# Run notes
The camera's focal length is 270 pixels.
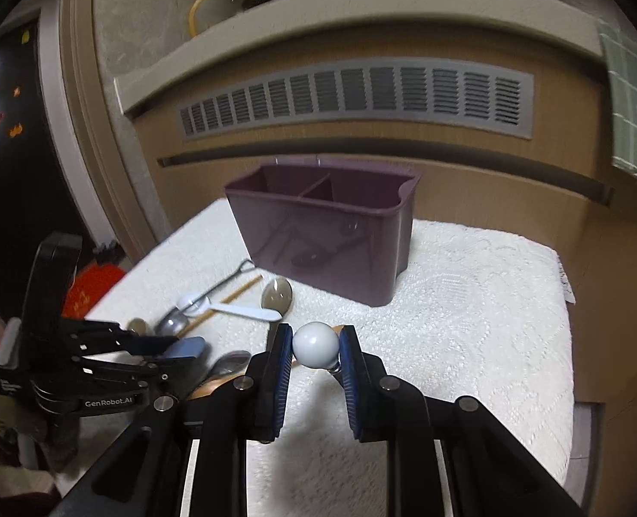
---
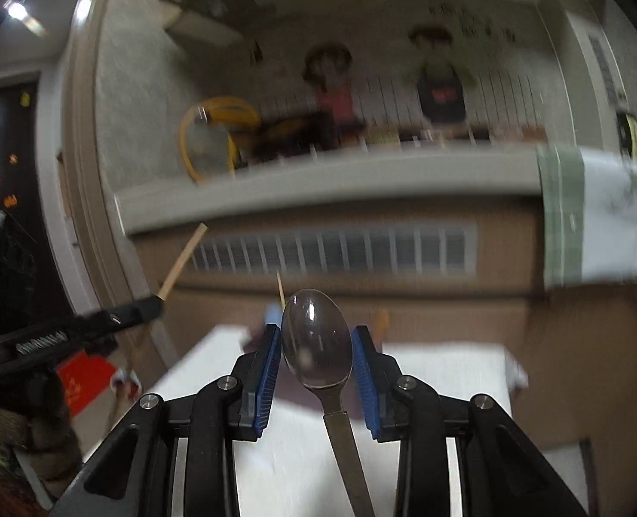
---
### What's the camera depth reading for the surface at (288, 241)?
43.7 centimetres.

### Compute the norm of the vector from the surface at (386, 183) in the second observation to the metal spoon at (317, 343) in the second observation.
Just about 26.7 centimetres.

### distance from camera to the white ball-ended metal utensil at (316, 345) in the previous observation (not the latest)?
Estimated at 11.3 centimetres.

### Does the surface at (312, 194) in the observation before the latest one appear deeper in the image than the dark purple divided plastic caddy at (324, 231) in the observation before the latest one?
yep

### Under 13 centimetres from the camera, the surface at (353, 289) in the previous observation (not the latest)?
nope

